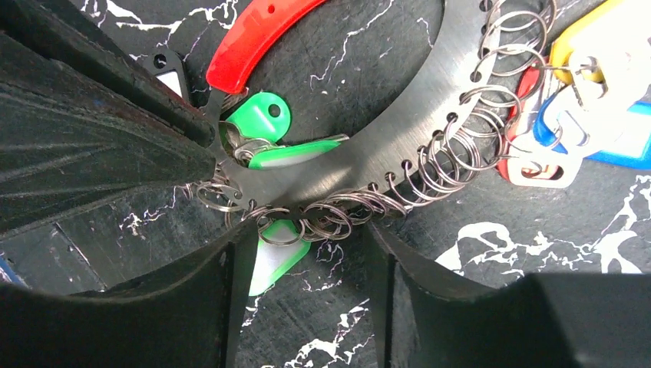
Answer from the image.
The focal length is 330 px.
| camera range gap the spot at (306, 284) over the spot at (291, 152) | 25 mm. |
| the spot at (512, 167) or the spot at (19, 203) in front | The spot at (19, 203). |
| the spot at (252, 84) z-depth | 150 mm. |
